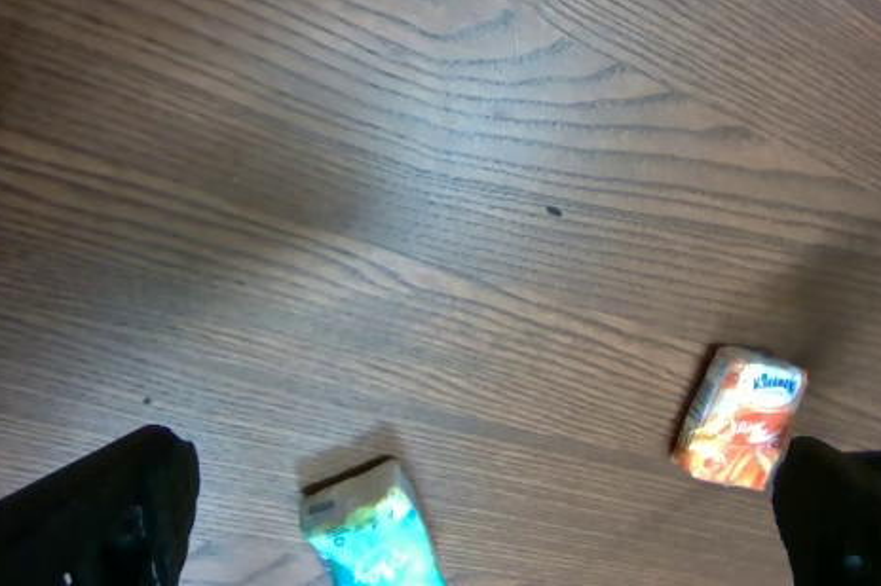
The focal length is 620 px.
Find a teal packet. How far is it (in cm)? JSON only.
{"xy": [359, 518], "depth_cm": 27.9}
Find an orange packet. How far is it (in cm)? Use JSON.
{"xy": [731, 442], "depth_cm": 33.6}
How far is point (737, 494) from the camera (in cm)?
38.4
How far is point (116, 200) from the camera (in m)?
0.247
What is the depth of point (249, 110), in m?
0.253
